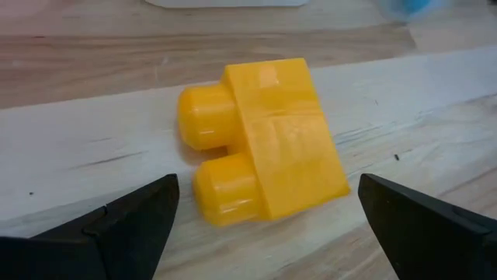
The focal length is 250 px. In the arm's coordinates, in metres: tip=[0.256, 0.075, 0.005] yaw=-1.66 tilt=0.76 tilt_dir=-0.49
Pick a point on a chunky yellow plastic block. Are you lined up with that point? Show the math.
Chunky yellow plastic block: pixel (254, 113)
Going straight down, the gripper lands at: (273, 186)
Error right in the picture ≈ -0.013 m
Error up in the picture ≈ 0.027 m
Picture right, in the arm's axes = (cos(yaw), sin(yaw)) = (cos(-1.66), sin(-1.66)) = (-0.089, -0.996)
Picture up, in the arm's axes = (-sin(yaw), cos(yaw)) = (0.996, -0.089)
Move = error right × picture right + error up × picture up = -0.013 × (-0.089, -0.996) + 0.027 × (0.996, -0.089) = (0.028, 0.011) m
Target = tip + move = (0.256, 0.075) + (0.028, 0.011) = (0.284, 0.086) m
Distance to move = √(0.028² + 0.011²) = 0.030 m
Lined up (within 0.02 m)? 0.030 ≥ 0.02, so no
